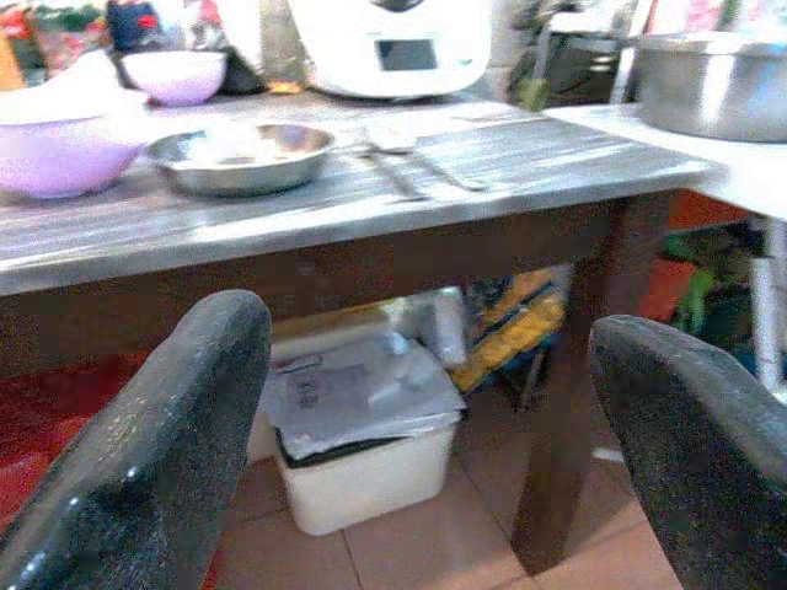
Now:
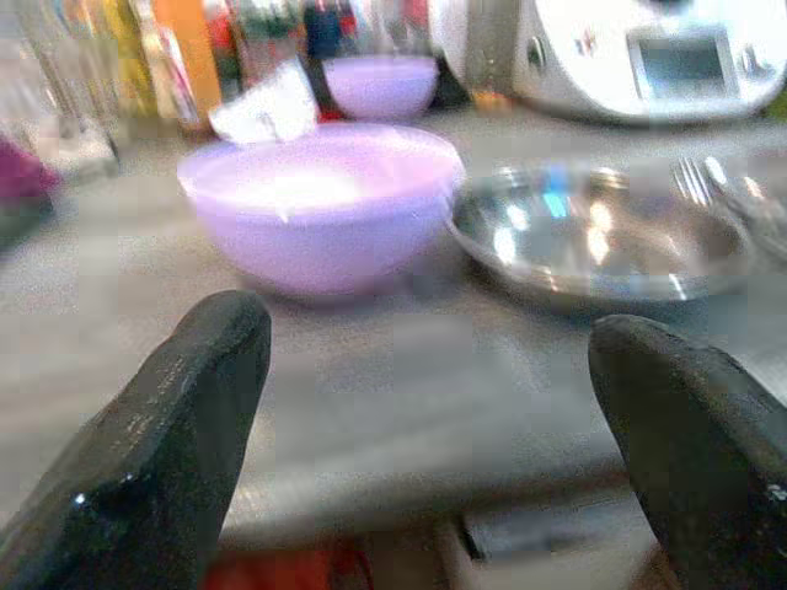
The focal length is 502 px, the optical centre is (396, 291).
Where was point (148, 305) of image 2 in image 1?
out of view
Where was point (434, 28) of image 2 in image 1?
[229, 29]
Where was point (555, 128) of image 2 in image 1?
[315, 107]
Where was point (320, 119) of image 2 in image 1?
hidden
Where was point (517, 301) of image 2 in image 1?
[184, 193]
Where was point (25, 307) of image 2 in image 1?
out of view
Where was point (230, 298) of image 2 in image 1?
on the gripper
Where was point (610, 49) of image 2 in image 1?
[352, 46]
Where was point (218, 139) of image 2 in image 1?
hidden
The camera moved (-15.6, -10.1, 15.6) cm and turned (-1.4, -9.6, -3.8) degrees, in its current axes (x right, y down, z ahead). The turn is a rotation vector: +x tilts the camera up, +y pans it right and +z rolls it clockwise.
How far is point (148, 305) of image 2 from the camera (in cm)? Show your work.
Match in image 1: out of view, so can't triangulate
Estimated depth: about 27.1 cm
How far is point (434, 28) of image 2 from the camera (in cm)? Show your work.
Match in image 1: (229, 29)
Lens distortion: small
Corrected for the turn = (229, 29) rotated by (1.4, 9.6, 3.8) degrees = (334, 16)
Disparity in x = 334 - 434 = -100 px
Pixels from centre = 334 - 396 = -62 px
Depth = (focal length * move right - pixels from centre * move ahead) / disparity = (502 * (-15.6) - (-62) * 15.6) / (-100) = (-7831.2 - (-967.2)) / (-100) = -6864 / (-100) = 68.6 cm
